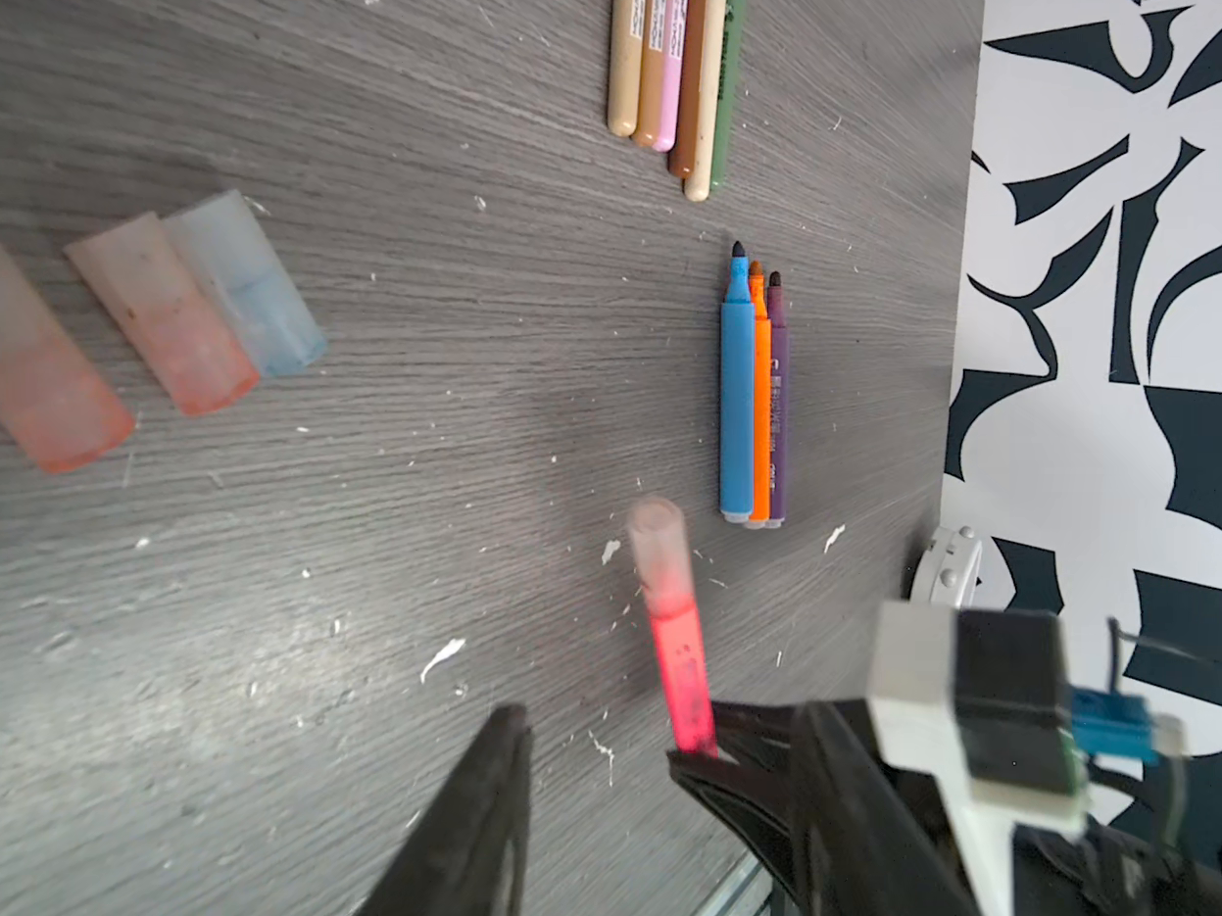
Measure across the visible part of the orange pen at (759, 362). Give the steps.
Physical size ≈ 12.1 cm
Edges: (758, 526), (760, 264)
Size in pixels = √((760 − 758)² + (526 − 264)²) = 262 px
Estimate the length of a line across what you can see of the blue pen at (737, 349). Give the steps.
Physical size ≈ 12.3 cm
Edges: (736, 521), (739, 242)
Size in pixels = √((739 − 736)² + (521 − 242)²) = 279 px
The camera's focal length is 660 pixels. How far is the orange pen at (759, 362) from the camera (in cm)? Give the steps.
Depth = focal length × physical size ÷ size in pixels = 660 × 12.1 ÷ 262 = 30.5 cm
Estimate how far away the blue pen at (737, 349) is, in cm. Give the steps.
Depth = focal length × physical size ÷ size in pixels = 660 × 12.3 ÷ 279 = 29.1 cm
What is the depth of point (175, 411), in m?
0.140
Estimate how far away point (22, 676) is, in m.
0.124
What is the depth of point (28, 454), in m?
0.122
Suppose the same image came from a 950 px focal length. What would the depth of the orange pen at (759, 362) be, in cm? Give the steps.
Depth = focal length × physical size ÷ size in pixels = 950 × 12.1 ÷ 262 = 43.9 cm
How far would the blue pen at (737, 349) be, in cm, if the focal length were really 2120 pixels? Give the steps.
Depth = focal length × physical size ÷ size in pixels = 2120 × 12.3 ÷ 279 = 93.5 cm
